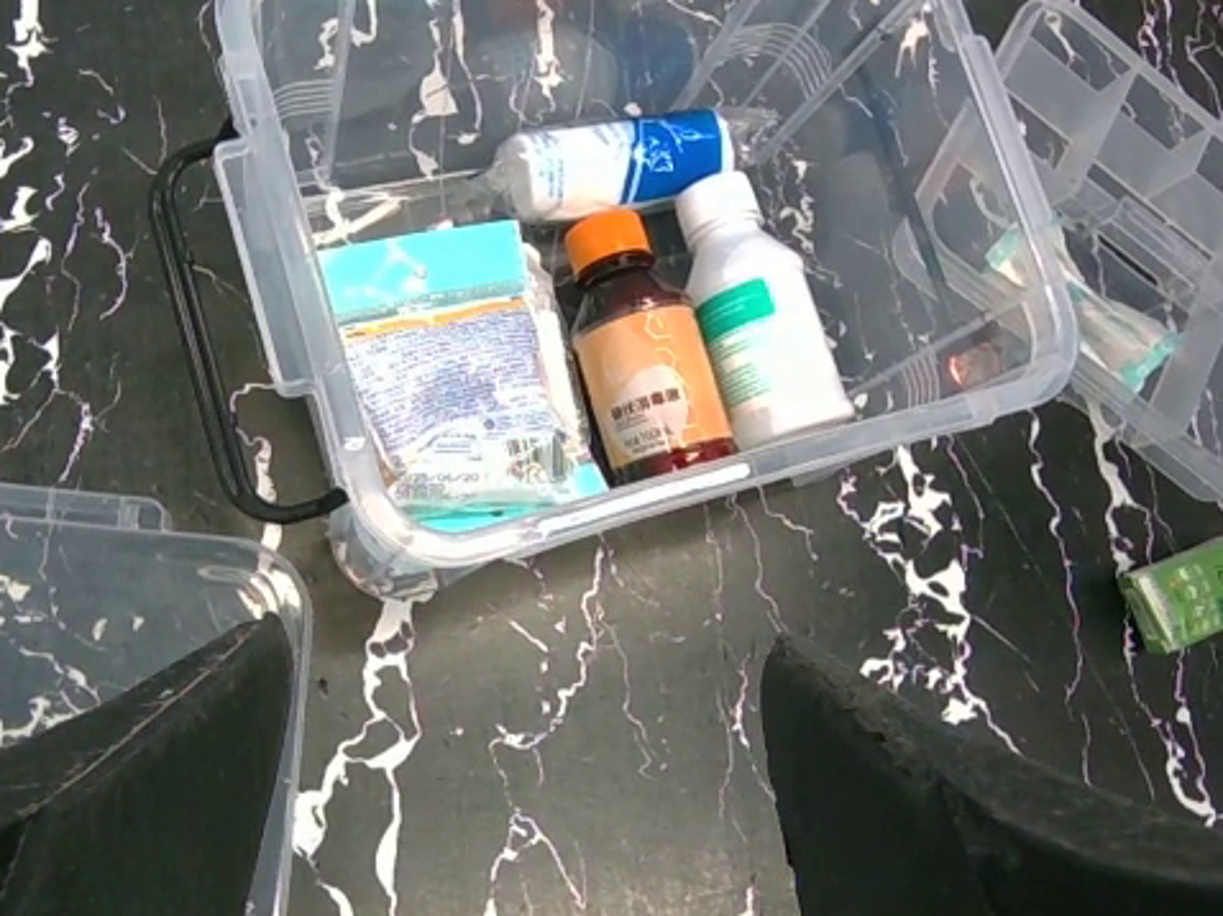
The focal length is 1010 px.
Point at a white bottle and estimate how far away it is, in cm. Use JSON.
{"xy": [745, 287], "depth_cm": 35.2}
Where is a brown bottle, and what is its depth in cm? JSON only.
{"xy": [643, 362], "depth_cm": 33.7}
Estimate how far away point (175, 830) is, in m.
0.103
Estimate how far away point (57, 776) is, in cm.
8.8
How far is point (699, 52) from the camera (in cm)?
34.7
